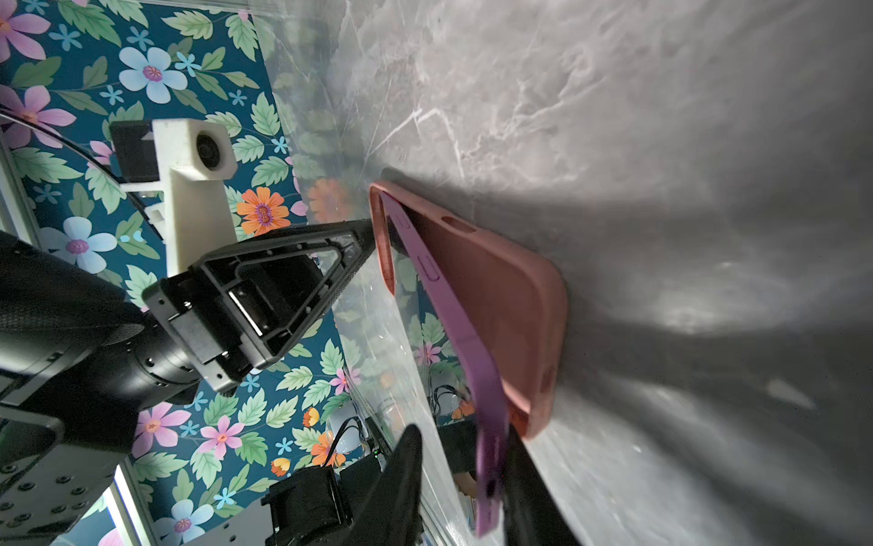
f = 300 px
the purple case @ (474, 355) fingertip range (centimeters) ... 3.6
